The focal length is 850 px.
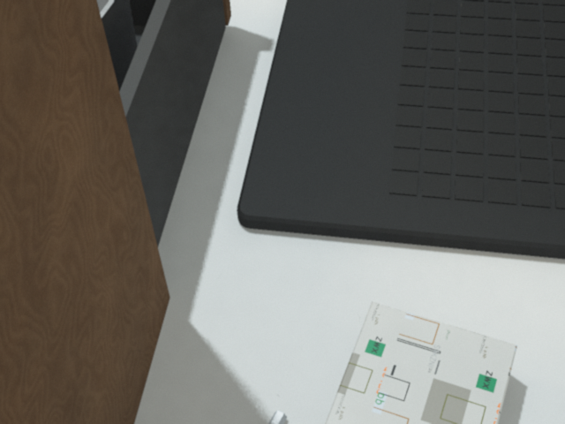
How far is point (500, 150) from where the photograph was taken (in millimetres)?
521

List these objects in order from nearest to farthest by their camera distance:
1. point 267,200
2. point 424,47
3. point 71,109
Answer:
point 71,109 → point 267,200 → point 424,47

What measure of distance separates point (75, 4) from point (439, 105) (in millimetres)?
302

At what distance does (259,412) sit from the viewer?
0.43 meters

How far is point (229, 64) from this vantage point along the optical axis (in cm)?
60.1

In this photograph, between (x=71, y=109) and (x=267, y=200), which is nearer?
(x=71, y=109)

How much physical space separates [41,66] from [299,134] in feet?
0.90

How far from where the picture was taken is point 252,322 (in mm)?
464

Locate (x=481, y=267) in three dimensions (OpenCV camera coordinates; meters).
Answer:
(0.112, 0.031, 0.482)

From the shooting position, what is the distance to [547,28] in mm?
592

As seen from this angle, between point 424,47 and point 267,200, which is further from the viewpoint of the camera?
point 424,47

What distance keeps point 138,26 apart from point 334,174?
20.3 centimetres

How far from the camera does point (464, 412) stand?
396mm

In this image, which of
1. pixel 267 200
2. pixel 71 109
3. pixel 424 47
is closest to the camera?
pixel 71 109

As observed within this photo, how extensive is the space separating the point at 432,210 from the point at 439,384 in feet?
0.40

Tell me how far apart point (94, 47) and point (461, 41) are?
1.087 ft

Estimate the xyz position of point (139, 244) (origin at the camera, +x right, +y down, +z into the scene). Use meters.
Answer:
(-0.069, 0.015, 0.407)

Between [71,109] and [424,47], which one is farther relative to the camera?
[424,47]

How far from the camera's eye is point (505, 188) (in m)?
0.50

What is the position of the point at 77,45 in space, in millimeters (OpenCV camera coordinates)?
(-74, -60, 307)

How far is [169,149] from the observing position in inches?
19.52

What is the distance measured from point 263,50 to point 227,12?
0.04 metres

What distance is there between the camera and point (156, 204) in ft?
1.57
